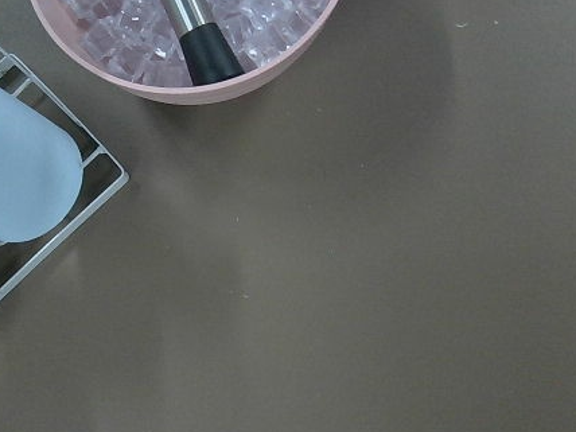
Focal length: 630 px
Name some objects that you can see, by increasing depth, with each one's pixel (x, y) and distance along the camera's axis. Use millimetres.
- clear ice cube: [129, 62], 423 mm
- clear ice cube: [104, 37], 424 mm

